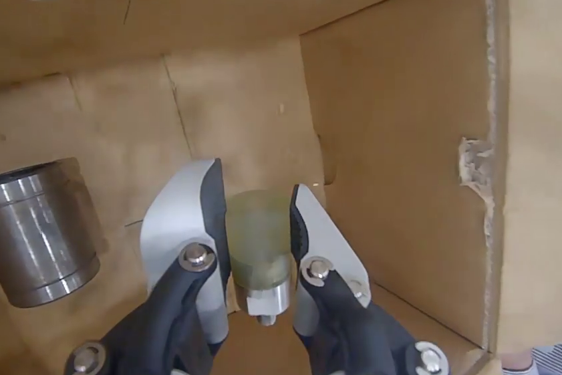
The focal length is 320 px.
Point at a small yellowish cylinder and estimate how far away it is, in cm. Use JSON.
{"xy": [257, 238], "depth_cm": 11.0}
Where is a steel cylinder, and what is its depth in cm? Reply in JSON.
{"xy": [27, 232], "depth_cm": 16.0}
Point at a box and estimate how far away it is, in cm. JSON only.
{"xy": [395, 144], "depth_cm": 21.1}
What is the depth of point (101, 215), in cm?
22.2
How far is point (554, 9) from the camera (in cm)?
13.5
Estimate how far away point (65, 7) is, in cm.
9.3
